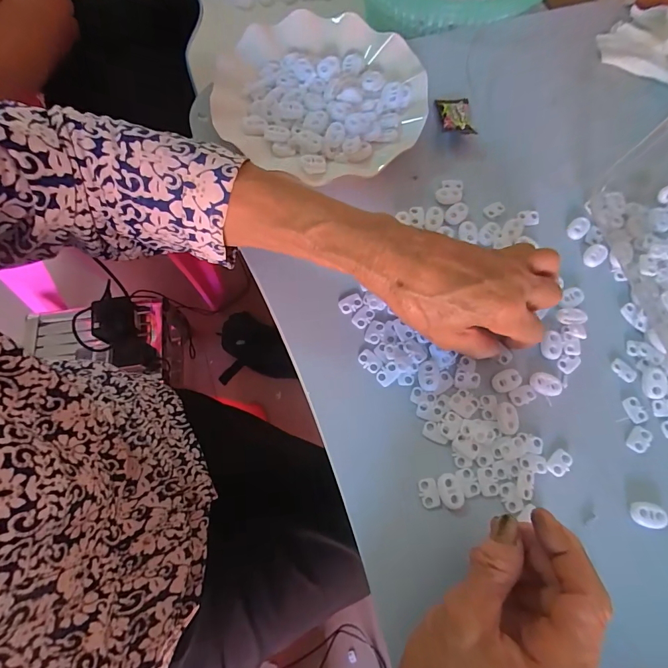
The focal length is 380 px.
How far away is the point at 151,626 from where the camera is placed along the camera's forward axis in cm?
27.1

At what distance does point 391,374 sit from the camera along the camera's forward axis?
279 mm

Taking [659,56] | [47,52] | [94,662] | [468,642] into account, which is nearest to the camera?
[468,642]

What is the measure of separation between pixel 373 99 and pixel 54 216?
26.1 centimetres

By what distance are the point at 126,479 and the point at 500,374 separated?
316 millimetres

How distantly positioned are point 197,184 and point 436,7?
34.3 centimetres

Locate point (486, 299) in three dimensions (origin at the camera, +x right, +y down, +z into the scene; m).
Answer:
(0.087, -0.020, 0.218)

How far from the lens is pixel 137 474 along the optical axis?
0.330 metres

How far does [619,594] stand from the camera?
9.44 inches

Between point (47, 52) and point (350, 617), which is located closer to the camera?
point (47, 52)

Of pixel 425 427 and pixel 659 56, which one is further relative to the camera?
pixel 659 56

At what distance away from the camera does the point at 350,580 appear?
1.177ft

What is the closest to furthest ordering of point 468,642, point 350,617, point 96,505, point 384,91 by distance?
point 468,642
point 96,505
point 384,91
point 350,617

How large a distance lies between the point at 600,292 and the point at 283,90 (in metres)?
0.318

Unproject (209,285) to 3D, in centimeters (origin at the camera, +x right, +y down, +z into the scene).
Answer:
(-33.1, -12.9, 101.4)

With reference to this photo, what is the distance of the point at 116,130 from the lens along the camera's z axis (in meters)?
0.233

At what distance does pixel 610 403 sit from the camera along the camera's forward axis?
0.278 m

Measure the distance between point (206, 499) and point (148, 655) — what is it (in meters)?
0.121

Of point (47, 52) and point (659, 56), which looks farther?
point (47, 52)

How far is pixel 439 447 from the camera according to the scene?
0.865ft

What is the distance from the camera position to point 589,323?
294 millimetres

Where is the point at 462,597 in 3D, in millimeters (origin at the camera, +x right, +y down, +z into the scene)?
(65, 133, 193)

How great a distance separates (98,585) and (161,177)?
27.2 cm
